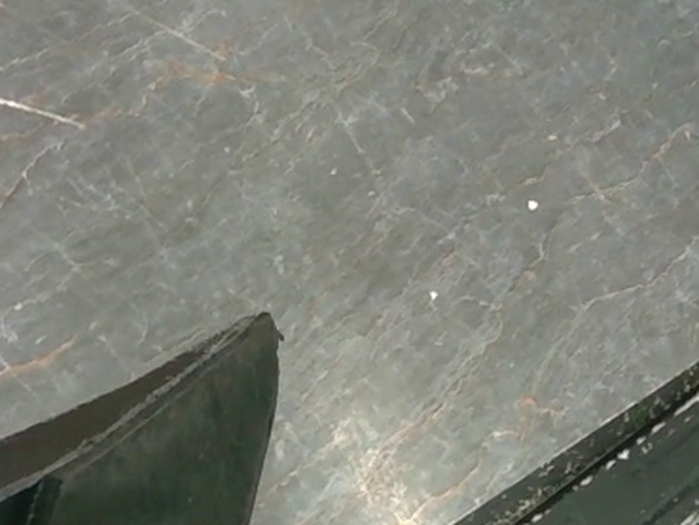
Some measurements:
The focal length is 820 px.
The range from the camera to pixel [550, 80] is 573mm.
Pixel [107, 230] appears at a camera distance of 469mm.
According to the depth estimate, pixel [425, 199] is 523mm from the camera.
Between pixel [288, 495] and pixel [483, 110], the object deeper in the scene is pixel [483, 110].
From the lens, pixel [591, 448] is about 513mm away.
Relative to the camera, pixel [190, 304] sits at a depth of 471mm.
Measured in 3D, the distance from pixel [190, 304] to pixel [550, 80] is 292mm.
